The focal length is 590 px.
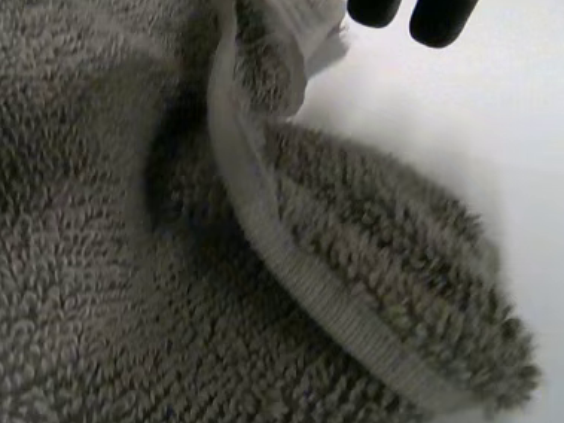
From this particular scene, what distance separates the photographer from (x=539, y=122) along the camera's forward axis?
0.30 m

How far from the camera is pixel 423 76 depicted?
319 mm

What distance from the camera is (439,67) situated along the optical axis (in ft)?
1.07

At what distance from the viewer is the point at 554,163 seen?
0.930 feet

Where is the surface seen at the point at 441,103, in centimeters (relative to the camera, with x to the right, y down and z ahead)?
(7.9, -5.5, 30.4)

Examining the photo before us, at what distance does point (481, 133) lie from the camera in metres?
0.29

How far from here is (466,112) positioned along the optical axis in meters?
0.30

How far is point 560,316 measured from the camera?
0.23 m

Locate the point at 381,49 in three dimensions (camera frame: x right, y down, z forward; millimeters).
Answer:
(55, -91, 333)

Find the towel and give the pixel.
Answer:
[177, 340]

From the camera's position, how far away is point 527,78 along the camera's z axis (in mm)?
326
